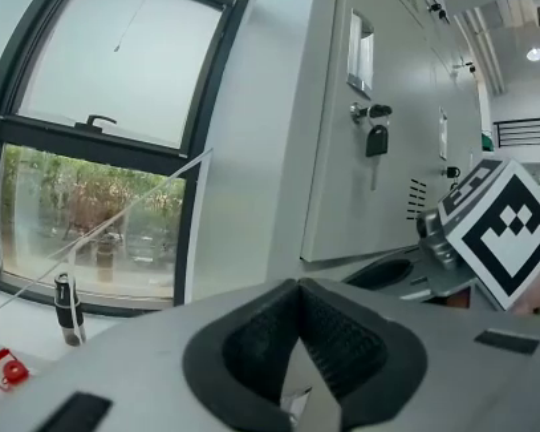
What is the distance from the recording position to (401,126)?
21.1 centimetres

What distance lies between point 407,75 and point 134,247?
1011 millimetres

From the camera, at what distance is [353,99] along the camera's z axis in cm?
16.4

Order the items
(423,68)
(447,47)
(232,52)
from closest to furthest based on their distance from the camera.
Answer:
(423,68) < (447,47) < (232,52)

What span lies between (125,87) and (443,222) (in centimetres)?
96.6

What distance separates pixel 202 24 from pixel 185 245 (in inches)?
37.51

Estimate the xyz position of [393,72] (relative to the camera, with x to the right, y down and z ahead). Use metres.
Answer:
(0.163, -0.187, 0.192)

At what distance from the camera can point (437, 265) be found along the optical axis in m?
0.119

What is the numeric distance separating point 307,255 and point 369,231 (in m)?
0.084

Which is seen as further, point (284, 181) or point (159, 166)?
point (159, 166)

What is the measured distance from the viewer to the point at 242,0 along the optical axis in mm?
624

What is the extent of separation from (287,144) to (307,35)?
0.110 metres

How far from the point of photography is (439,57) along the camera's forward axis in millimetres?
272

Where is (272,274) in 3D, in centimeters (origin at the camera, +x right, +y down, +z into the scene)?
(0.2, 4.7, 16.4)

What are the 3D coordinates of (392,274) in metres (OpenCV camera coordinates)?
(0.114, 0.060, 0.172)

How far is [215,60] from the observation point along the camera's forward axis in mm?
675

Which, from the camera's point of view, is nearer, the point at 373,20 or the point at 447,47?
the point at 373,20

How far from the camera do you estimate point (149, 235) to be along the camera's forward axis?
0.784m

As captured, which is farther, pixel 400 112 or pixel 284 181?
pixel 400 112

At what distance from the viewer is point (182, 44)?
0.625 meters

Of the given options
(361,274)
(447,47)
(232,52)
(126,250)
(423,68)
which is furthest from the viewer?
(126,250)

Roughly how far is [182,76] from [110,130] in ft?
1.150

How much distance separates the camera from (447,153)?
1.014ft
